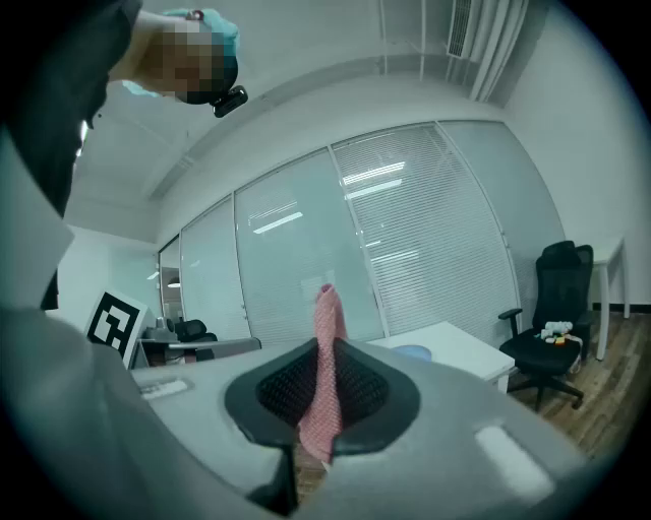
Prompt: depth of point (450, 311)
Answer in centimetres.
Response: 83.5

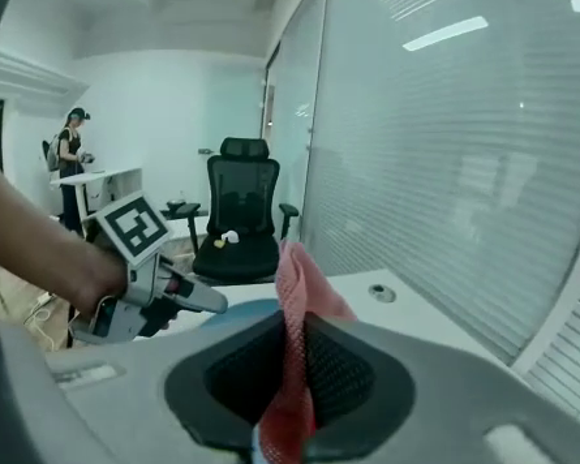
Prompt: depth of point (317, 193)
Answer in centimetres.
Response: 100.2

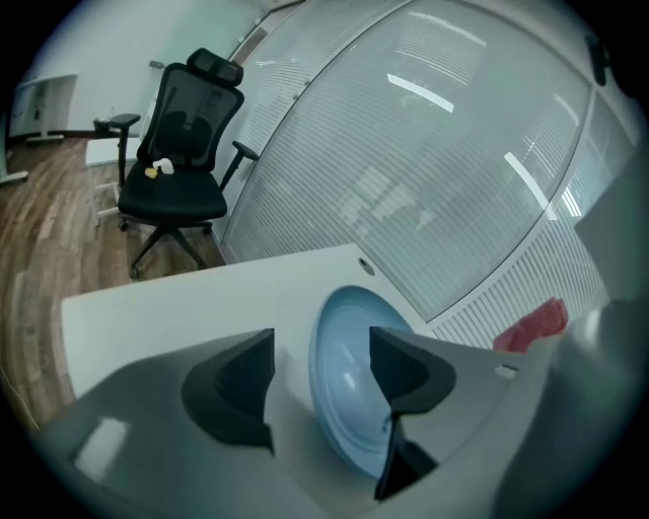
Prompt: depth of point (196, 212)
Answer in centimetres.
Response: 55.8

